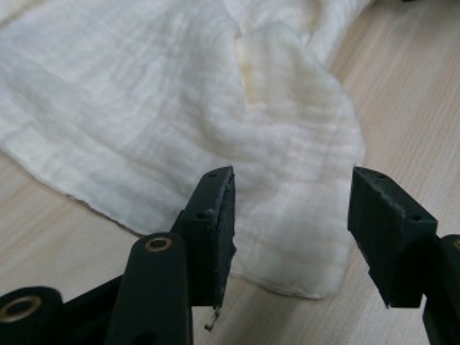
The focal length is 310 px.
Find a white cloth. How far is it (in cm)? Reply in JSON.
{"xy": [135, 94], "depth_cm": 16.0}
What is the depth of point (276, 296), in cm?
11.8
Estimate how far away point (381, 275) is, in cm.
7.9
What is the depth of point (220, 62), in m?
0.174
